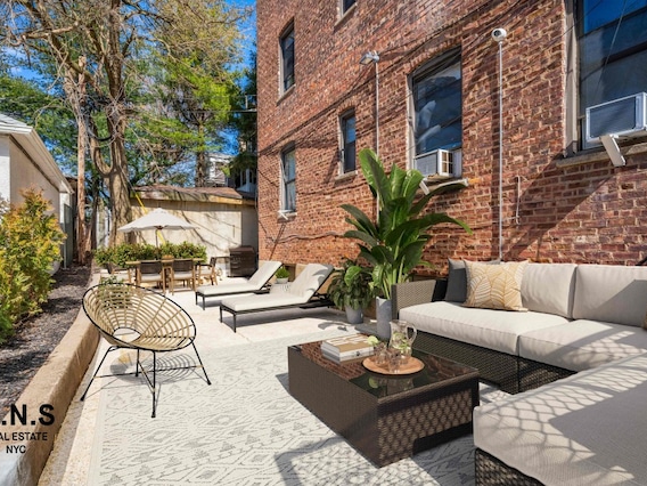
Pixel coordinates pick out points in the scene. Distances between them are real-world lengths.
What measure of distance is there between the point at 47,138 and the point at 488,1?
21.7 m

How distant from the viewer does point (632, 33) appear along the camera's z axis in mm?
3843

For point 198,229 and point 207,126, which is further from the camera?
point 207,126

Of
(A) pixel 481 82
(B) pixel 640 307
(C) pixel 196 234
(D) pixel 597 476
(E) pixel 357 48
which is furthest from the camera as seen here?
(C) pixel 196 234

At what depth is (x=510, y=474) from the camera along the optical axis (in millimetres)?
1723

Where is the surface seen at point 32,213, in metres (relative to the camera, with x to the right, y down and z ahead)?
(-4.47, -0.45, 5.61)

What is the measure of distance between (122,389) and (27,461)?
160cm

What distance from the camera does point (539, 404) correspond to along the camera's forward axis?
190 cm

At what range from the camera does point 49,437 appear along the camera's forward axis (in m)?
2.42

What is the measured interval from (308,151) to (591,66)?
5703 millimetres

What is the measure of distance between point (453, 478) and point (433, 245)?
156 inches

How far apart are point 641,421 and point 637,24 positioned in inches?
157

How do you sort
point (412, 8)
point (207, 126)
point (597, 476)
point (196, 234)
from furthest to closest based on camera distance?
1. point (207, 126)
2. point (196, 234)
3. point (412, 8)
4. point (597, 476)

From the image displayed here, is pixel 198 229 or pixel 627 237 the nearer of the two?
pixel 627 237

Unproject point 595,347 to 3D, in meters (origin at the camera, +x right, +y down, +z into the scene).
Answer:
(1.95, 0.75, 2.79)

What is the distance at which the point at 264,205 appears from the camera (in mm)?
11211

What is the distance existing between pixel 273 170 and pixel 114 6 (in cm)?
534

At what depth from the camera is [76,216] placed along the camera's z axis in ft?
54.1

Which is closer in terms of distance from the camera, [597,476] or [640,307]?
[597,476]

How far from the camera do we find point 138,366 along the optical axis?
404 cm

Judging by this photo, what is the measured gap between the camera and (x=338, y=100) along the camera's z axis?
7741mm

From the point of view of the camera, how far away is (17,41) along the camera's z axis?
637 centimetres

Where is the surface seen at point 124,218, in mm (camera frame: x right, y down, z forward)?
(-6859, -843, 12724)
